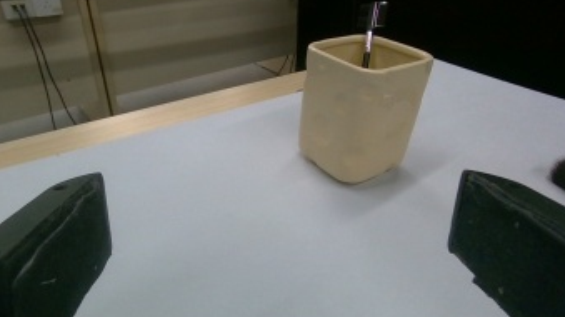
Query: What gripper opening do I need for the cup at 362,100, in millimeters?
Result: 97 mm
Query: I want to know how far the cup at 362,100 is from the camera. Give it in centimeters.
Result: 27.3 cm
